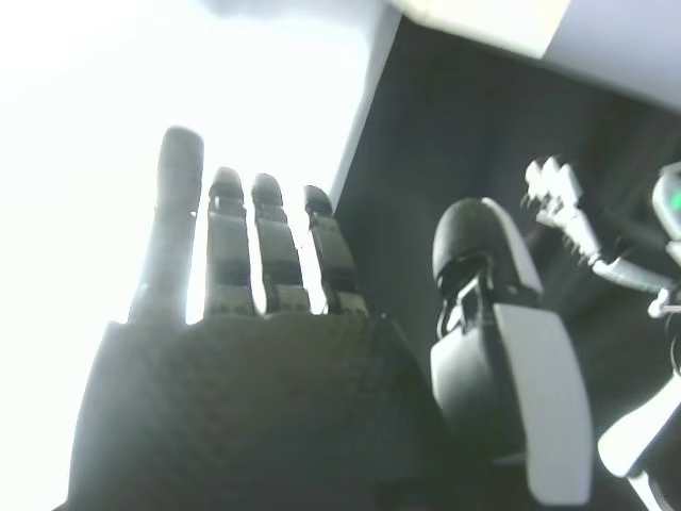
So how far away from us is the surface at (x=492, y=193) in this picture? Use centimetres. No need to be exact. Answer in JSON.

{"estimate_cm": 83}

